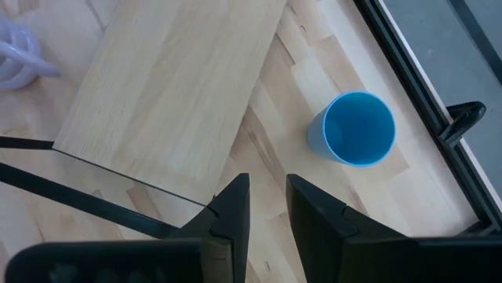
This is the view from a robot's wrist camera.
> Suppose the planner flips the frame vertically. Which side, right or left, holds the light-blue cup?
right
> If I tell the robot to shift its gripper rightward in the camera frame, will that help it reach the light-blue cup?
yes
